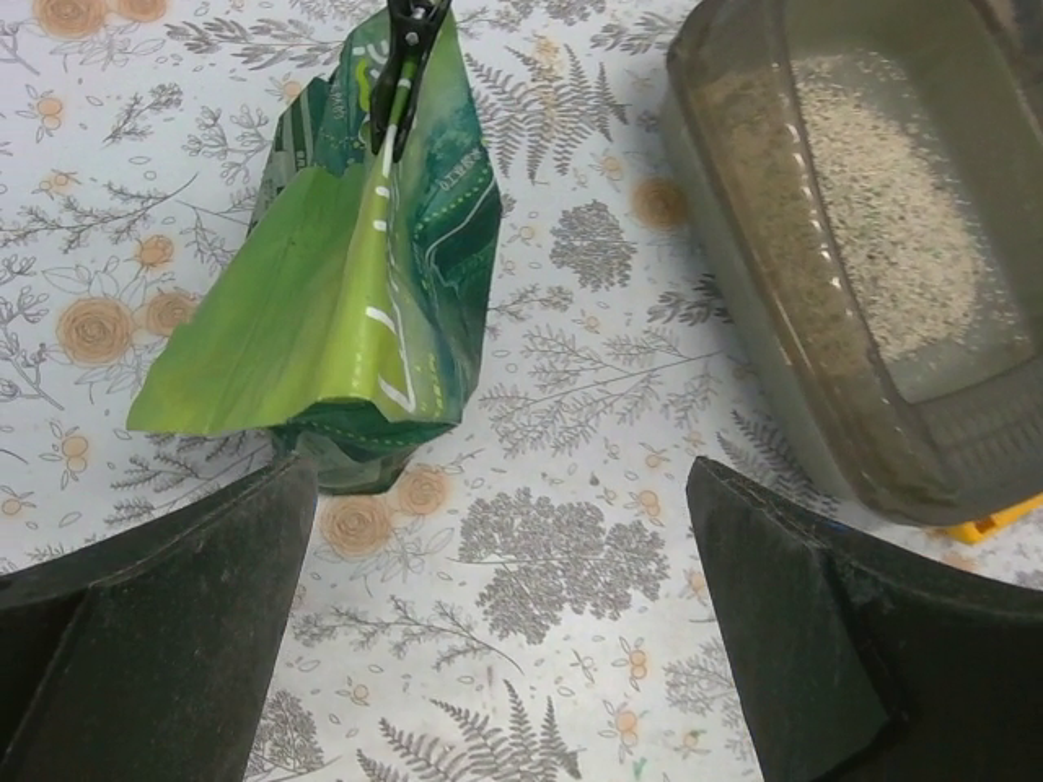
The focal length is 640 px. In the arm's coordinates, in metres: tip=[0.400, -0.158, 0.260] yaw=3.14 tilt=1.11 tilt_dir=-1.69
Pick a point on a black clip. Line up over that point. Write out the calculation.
Black clip: pixel (398, 61)
Where the gripper would land: (418, 514)
Error right in the image ≈ -0.028 m
Error up in the image ≈ 0.145 m
Image right, in the arm's axes = (cos(yaw), sin(yaw)) = (cos(3.14), sin(3.14)) = (-1.000, 0.002)
Image up, in the arm's axes = (-sin(yaw), cos(yaw)) = (-0.002, -1.000)
Move = error right × image right + error up × image up = -0.028 × (-1.000, 0.002) + 0.145 × (-0.002, -1.000) = (0.028, -0.145) m
Goal = tip + move = (0.400, -0.158) + (0.028, -0.145) = (0.428, -0.303) m
Length of the move = √(0.028² + (-0.145)²) = 0.148 m
Lined up before moving (within 0.02 m)? 0.148 ≥ 0.02, so no
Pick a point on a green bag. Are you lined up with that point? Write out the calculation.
Green bag: pixel (357, 276)
Where the gripper would land: (418, 514)
Error right in the image ≈ -0.037 m
Error up in the image ≈ 0.061 m
Image right, in the arm's axes = (cos(yaw), sin(yaw)) = (cos(3.14), sin(3.14)) = (-1.000, 0.002)
Image up, in the arm's axes = (-sin(yaw), cos(yaw)) = (-0.002, -1.000)
Move = error right × image right + error up × image up = -0.037 × (-1.000, 0.002) + 0.061 × (-0.002, -1.000) = (0.037, -0.061) m
Goal = tip + move = (0.400, -0.158) + (0.037, -0.061) = (0.437, -0.219) m
Length of the move = √(0.037² + (-0.061)²) = 0.071 m
Lined up (within 0.02 m)? 0.071 ≥ 0.02, so no
